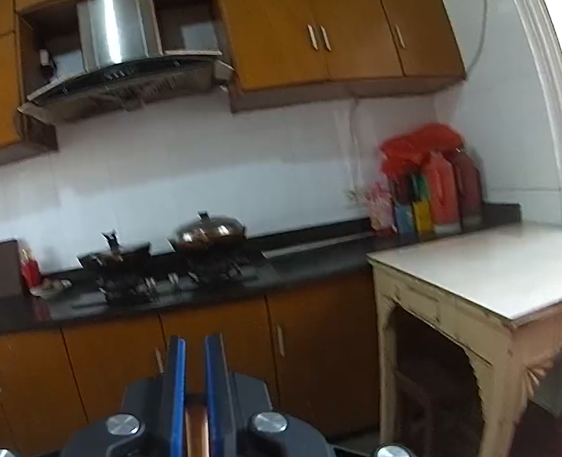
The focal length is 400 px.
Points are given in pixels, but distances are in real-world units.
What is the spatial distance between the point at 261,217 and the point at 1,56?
4.627ft

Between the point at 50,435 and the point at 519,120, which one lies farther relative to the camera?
the point at 519,120

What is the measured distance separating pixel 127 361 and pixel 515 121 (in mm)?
1802

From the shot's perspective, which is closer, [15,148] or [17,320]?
[17,320]

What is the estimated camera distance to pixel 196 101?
5.910 ft

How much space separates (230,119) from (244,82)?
38.4 centimetres

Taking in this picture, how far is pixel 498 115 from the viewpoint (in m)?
1.533

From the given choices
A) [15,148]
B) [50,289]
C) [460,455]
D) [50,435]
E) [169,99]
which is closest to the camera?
[460,455]

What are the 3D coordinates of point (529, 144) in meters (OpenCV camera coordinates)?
(1.041, -0.345, 1.382)

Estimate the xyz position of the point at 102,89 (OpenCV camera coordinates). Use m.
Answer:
(-0.655, -0.546, 1.343)

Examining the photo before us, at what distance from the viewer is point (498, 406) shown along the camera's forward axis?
0.657 m

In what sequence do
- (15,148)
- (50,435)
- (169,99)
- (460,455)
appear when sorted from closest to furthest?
(460,455), (50,435), (15,148), (169,99)

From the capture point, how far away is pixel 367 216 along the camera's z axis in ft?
6.494

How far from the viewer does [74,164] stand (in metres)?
1.710

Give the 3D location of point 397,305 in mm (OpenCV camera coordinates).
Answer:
(375, 235, 1204)

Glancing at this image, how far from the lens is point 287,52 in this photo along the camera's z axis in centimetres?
149.3

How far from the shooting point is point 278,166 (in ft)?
6.193

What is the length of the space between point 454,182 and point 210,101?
3.856 feet

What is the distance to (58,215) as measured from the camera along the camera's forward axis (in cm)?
170.6

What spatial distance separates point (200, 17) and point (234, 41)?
49.9cm

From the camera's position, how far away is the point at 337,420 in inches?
56.81

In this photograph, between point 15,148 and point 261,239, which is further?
point 261,239

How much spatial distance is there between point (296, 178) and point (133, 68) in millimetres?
914
